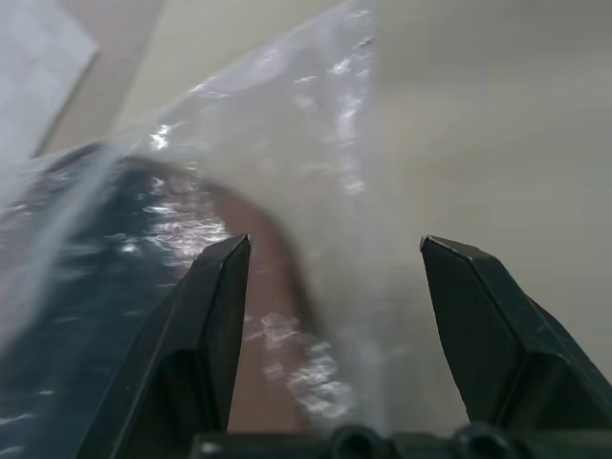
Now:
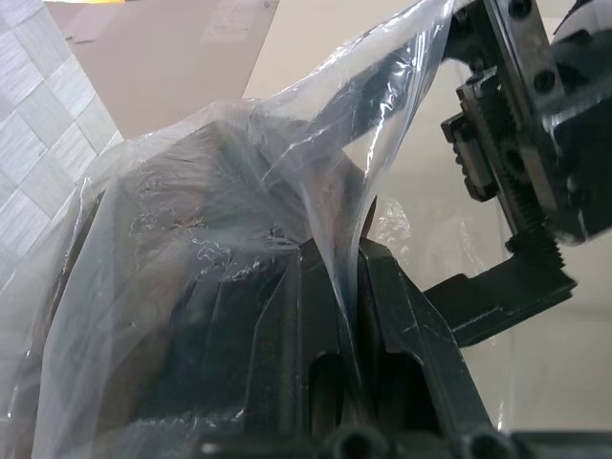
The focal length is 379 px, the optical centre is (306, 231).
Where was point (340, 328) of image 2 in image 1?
on the gripper
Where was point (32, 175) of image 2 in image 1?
out of view
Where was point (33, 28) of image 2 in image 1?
out of view
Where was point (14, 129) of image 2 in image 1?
out of view
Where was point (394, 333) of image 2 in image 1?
on the gripper
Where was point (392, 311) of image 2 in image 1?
on the gripper
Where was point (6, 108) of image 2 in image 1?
out of view
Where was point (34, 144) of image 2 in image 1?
out of view
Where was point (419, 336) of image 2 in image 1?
on the gripper
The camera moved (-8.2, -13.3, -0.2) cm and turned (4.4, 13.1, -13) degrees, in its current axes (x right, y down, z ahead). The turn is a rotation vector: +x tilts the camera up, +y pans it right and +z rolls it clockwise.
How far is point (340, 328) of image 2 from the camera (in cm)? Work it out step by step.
Same point in image 1: it moves with the camera, so can't triangulate
Depth ≈ 6.4 cm
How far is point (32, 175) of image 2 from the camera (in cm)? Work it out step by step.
Same point in image 1: out of view, so can't triangulate
Depth ≈ 22.0 cm
